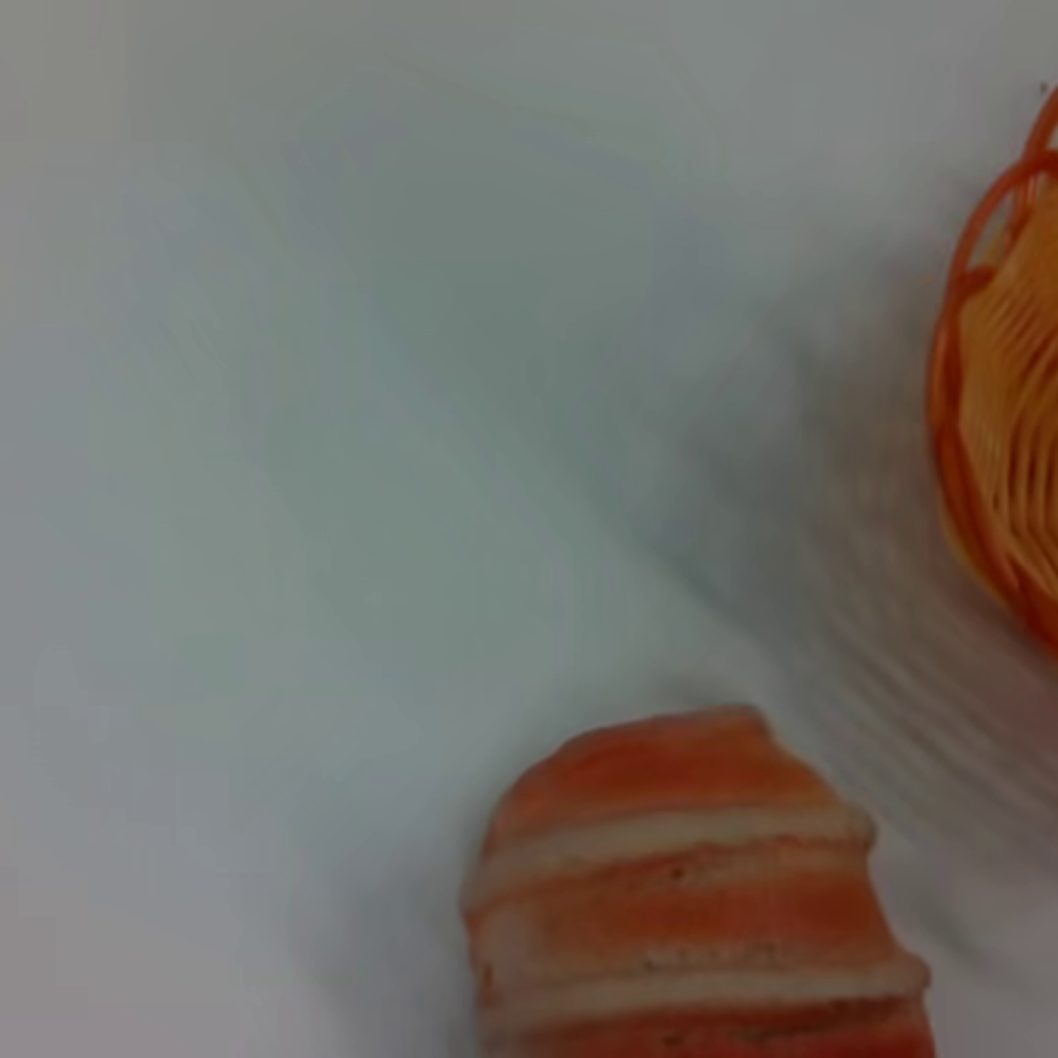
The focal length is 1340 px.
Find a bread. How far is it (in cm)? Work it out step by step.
Position in the image: (691, 884)
Edge pixels: (466, 881), (871, 881)
Apparent size = 871 - 466 = 405 px
Real size ~ 5.8 cm
Distance from the camera = focal length * real size / apparent size = 1340 * 5.8 / 405 = 19.2 cm
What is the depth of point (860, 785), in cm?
23.6
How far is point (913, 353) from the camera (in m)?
0.277
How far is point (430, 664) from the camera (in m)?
0.245
